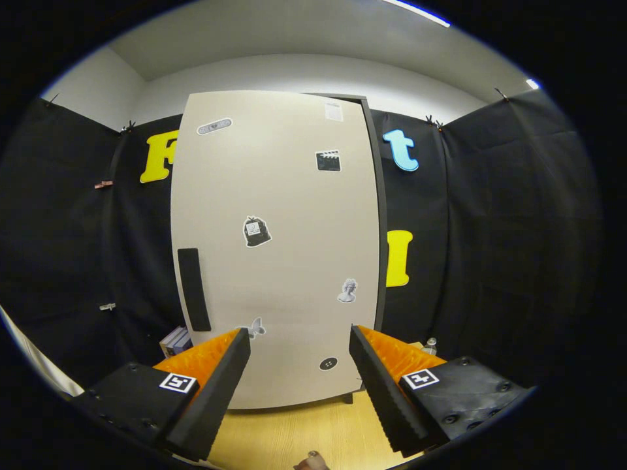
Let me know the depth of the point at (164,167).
72.4 centimetres.

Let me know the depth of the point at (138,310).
68.9 centimetres.

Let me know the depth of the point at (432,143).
94.4 centimetres.

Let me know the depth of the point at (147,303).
70.6 centimetres.

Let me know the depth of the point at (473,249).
80.4 centimetres.

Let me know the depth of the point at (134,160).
68.9 centimetres.

